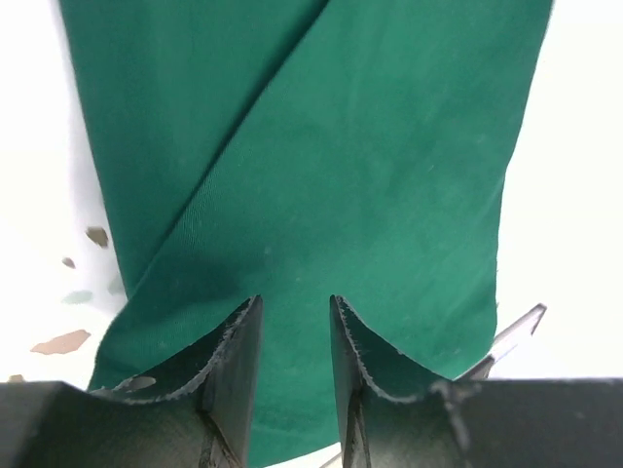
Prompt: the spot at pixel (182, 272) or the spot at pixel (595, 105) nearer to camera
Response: spot at pixel (182, 272)

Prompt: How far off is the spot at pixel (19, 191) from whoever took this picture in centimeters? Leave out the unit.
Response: 12.3

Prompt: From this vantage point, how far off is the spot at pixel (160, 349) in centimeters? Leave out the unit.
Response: 15.1

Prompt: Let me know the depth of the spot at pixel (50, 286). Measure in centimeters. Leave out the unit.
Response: 14.3

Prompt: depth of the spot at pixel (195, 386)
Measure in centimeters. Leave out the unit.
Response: 6.9

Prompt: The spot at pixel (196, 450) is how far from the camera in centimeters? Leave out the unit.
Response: 6.1

